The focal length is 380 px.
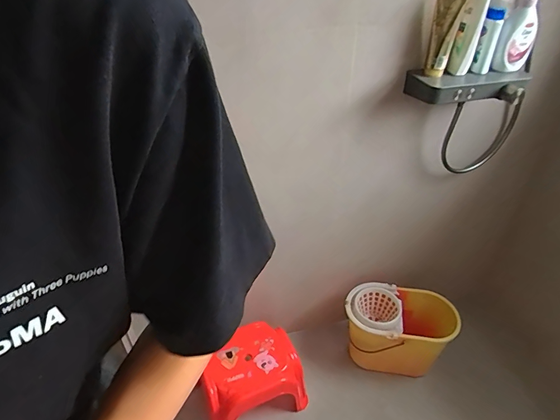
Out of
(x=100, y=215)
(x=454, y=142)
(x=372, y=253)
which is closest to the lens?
(x=100, y=215)

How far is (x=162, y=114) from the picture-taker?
0.179 metres

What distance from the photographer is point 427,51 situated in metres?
0.989

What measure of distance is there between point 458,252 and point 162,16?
62.22 inches

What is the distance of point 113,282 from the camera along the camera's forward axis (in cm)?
21.8

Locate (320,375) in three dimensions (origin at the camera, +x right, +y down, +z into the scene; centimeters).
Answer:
(15.2, 61.6, 141.8)

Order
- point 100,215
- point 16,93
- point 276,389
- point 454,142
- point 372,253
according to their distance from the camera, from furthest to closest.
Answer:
1. point 372,253
2. point 276,389
3. point 454,142
4. point 100,215
5. point 16,93

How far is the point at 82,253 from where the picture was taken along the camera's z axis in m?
0.190

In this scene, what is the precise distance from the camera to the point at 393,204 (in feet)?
4.186

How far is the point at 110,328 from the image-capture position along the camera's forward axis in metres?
0.254

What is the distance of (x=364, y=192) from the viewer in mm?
1224

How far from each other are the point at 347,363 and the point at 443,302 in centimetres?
43.1

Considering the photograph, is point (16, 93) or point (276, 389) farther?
point (276, 389)

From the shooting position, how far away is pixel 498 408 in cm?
126.6

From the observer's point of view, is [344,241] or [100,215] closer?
[100,215]

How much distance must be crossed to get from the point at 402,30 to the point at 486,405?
4.037ft

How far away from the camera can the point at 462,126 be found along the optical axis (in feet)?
3.518

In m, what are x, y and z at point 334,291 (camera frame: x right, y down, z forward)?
(0.211, 0.315, 1.464)

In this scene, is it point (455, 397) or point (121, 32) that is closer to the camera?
point (121, 32)

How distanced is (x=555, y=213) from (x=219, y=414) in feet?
4.270

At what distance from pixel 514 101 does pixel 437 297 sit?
0.711 metres

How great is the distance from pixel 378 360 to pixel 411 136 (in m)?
0.806

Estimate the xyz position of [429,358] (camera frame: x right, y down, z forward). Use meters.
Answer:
(0.513, 0.510, 1.303)
